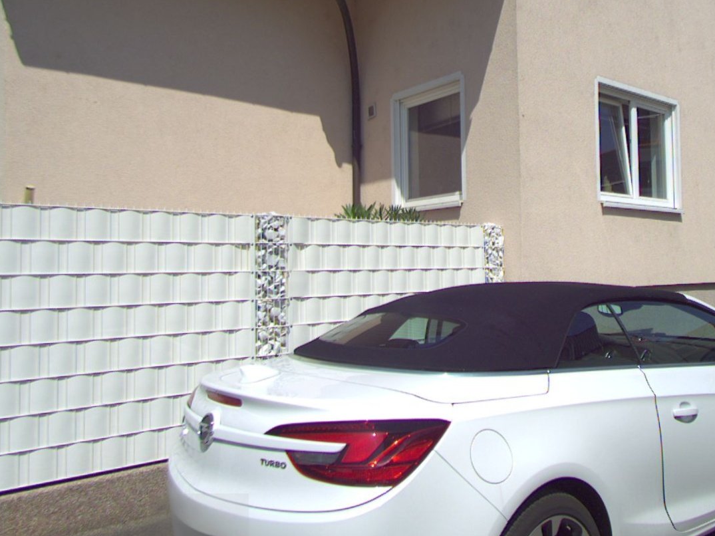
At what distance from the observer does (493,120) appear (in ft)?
21.9

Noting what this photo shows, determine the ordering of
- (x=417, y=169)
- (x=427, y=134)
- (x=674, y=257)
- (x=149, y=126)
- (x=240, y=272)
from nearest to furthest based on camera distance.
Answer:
(x=240, y=272), (x=149, y=126), (x=674, y=257), (x=417, y=169), (x=427, y=134)

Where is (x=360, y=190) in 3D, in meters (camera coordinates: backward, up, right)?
(-8.49, 0.97, 0.06)

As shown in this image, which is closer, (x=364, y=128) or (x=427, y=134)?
(x=364, y=128)

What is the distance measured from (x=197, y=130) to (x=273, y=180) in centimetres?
105

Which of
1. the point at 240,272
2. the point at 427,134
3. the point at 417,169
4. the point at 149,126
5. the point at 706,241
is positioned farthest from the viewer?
the point at 427,134

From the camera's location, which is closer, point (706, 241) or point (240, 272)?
point (240, 272)

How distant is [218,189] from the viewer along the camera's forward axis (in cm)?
756

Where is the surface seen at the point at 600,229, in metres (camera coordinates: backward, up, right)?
(-7.14, 0.41, 2.71)

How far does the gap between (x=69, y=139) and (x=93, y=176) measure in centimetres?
40

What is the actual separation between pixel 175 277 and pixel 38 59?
3290 mm

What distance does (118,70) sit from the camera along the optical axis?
697 centimetres

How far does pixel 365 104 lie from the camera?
335 inches

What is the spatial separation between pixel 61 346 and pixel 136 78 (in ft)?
12.2

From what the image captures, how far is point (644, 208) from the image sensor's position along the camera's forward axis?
765 centimetres

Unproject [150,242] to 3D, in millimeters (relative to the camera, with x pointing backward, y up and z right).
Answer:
(-4546, 170, -1372)

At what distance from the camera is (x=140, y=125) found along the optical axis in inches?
279

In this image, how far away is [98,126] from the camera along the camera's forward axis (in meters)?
6.85

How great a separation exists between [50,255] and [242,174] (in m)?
3.70

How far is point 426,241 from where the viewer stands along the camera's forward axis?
6.00m

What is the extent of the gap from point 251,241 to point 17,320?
61.8 inches

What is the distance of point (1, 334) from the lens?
13.3 feet

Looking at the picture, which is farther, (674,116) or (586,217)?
(674,116)
